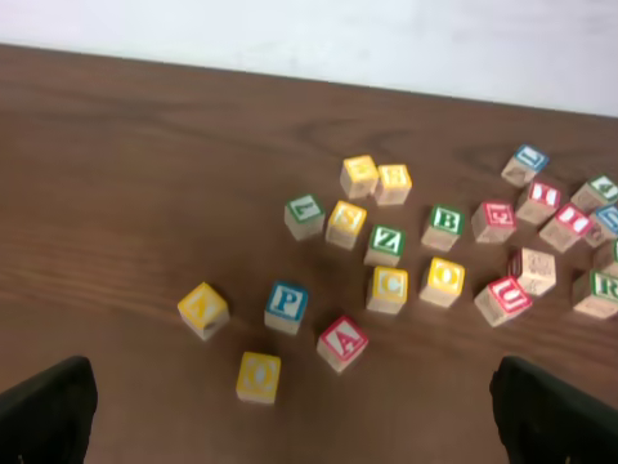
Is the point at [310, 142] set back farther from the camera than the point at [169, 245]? yes
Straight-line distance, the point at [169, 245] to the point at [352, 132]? That's roughly 256 millimeters.
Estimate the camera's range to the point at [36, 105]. Roughly 499 millimeters from the viewpoint.
